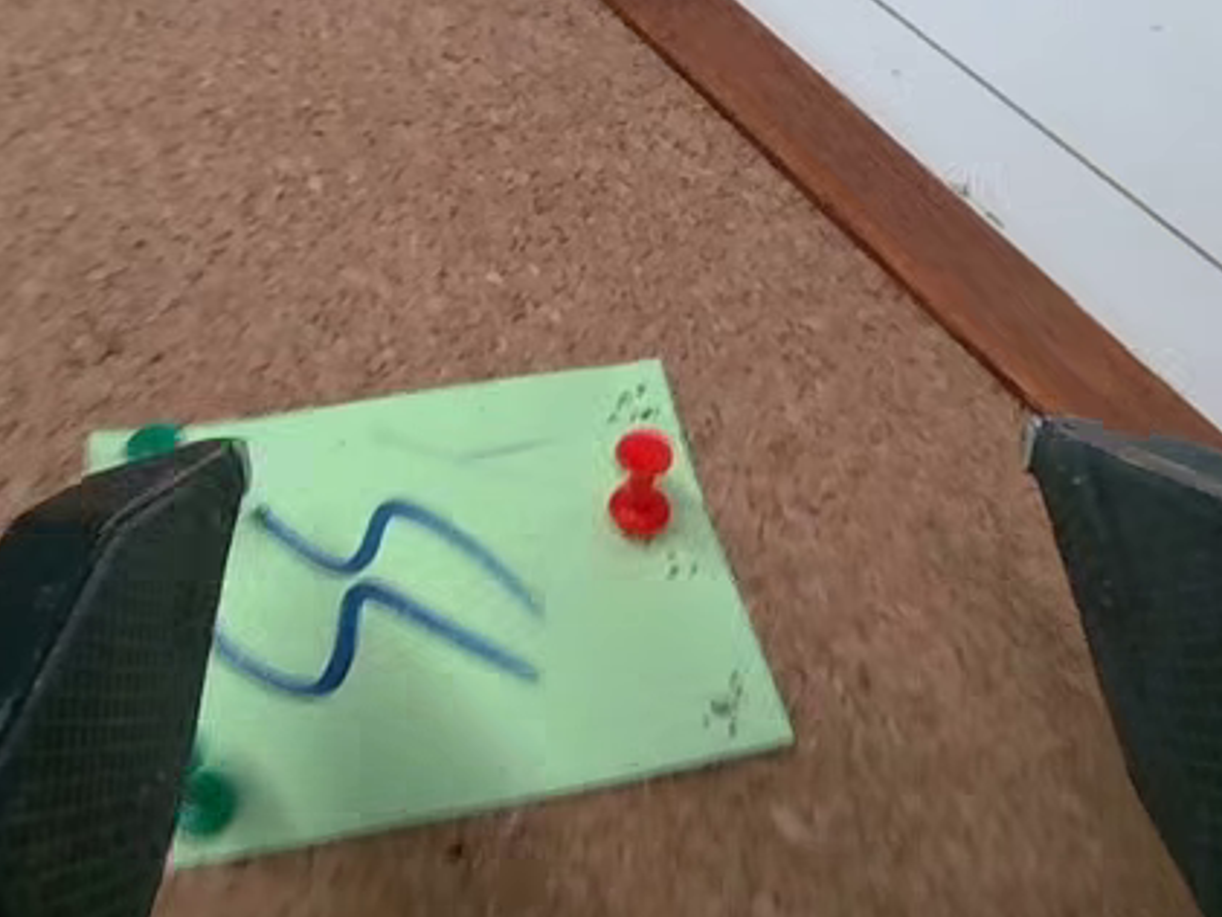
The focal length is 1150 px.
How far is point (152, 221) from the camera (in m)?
0.160
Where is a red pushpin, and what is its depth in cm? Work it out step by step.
Location: (640, 506)
Edge pixels: (638, 538), (643, 431)
Size in pixels = √((643 - 638)² + (538 - 431)²) = 107 px
Real size ≈ 1.3 cm
Depth = focal length · real size / size in pixels = 1150 · 1.3 / 107 = 14.0 cm
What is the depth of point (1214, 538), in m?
0.075
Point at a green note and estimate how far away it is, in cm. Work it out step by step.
Location: (541, 654)
Edge pixels: (400, 396), (483, 809)
Size in pixels = √((483 - 400)² + (809 - 396)²) = 421 px
Real size ≈ 5.1 cm
Depth = focal length · real size / size in pixels = 1150 · 5.1 / 421 = 13.9 cm
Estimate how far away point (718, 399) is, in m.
0.151
